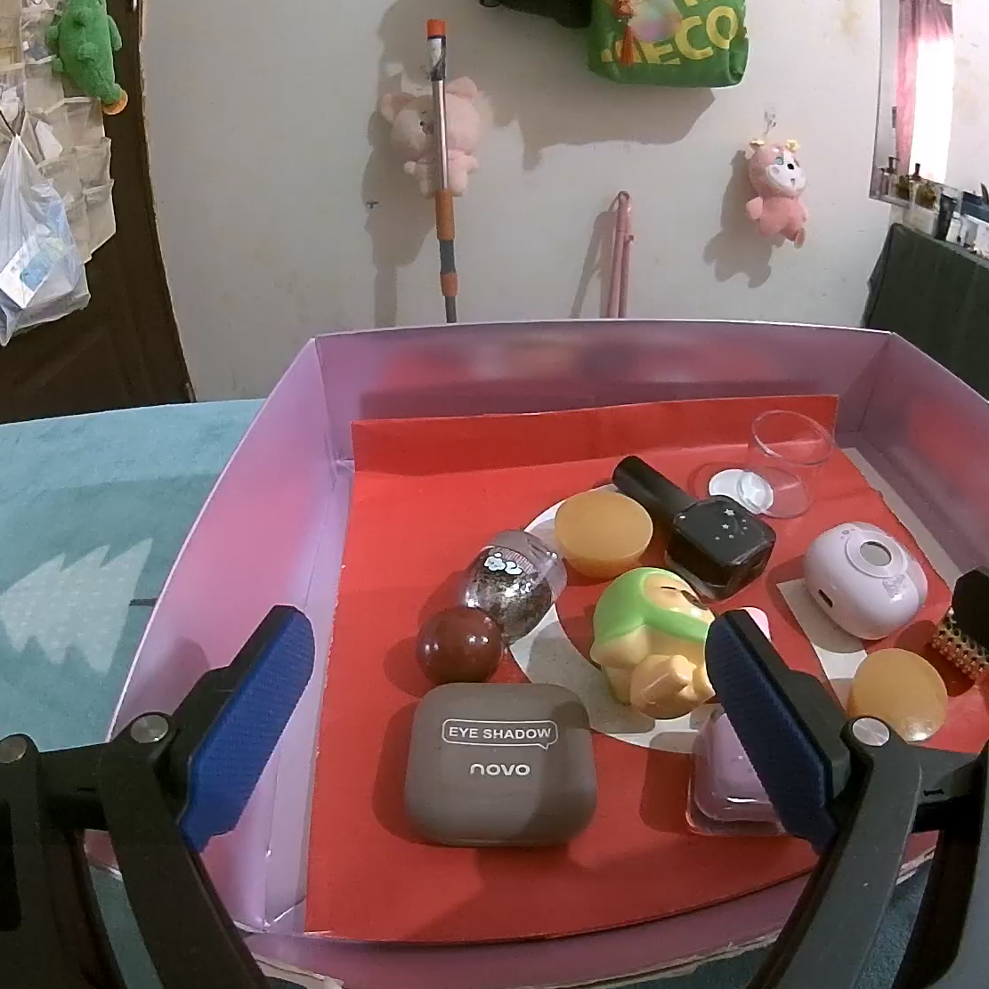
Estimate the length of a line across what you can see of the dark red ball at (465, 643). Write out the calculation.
True size: about 2.6 cm
Opposite edges: (416, 646), (503, 642)
Size in the image = sqrt((503 - 416)^2 + (646 - 642)^2) = 87 px
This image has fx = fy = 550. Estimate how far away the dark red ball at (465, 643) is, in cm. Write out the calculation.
Distance from the camera = focal length * true size / size in the image = 550 * 2.6 / 87 = 16.4 cm
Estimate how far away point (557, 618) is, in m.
0.190
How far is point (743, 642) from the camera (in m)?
0.093
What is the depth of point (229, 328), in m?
1.187
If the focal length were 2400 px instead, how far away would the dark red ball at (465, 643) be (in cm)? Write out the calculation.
Distance from the camera = focal length * true size / size in the image = 2400 * 2.6 / 87 = 71.7 cm
